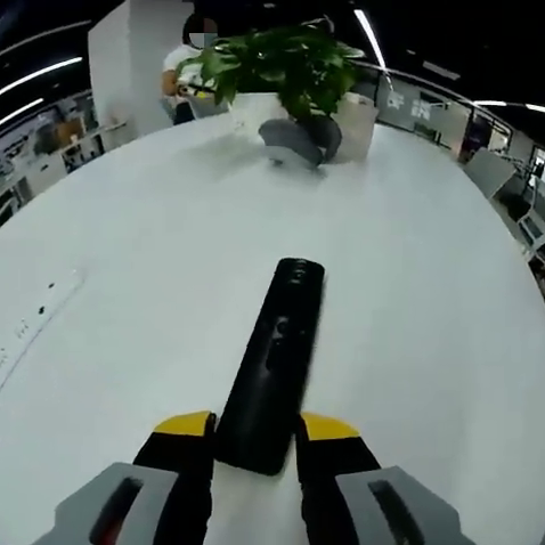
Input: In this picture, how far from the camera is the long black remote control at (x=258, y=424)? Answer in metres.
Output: 0.104 m
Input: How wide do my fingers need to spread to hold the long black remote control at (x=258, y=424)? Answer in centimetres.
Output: 3.9 cm
